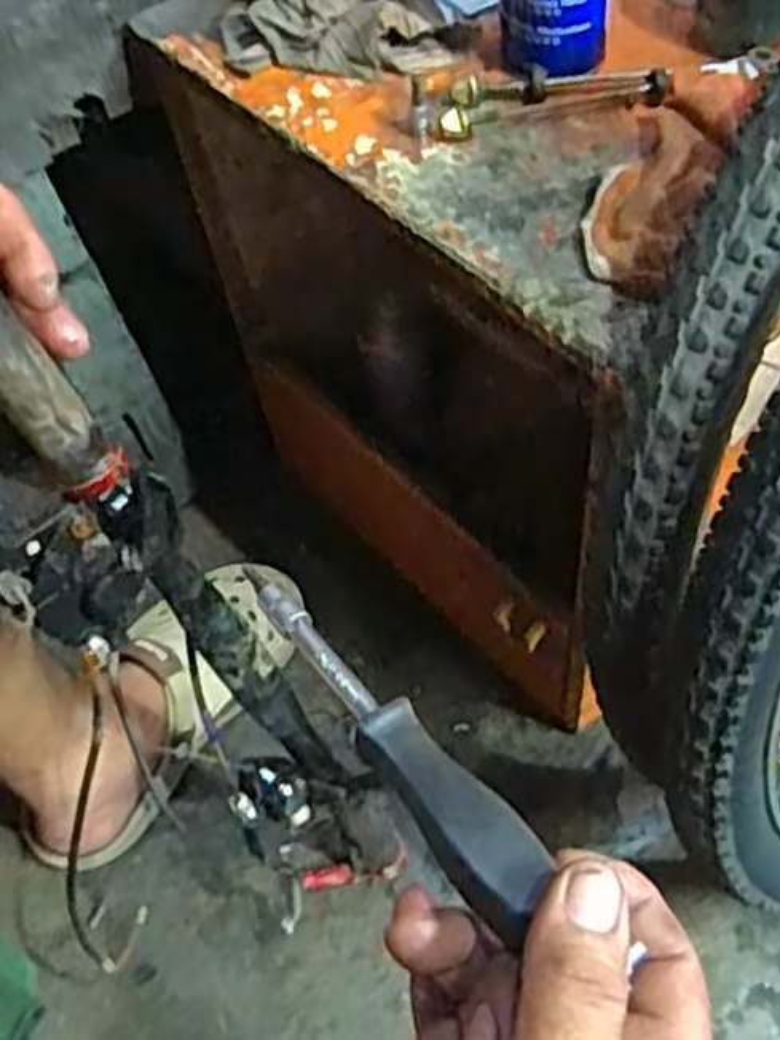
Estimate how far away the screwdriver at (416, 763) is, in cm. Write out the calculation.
Opposite edges: (248, 569), (530, 921)
True size parallel to the image plane ≈ 14.2 cm
Size in pixels = sqrt((530 - 248)^2 + (921 - 569)^2) = 451 px
Focal length ≈ 1030 px
Distance from the camera = focal length * true size / size in pixels = 1030 * 14.2 / 451 = 32.4 cm
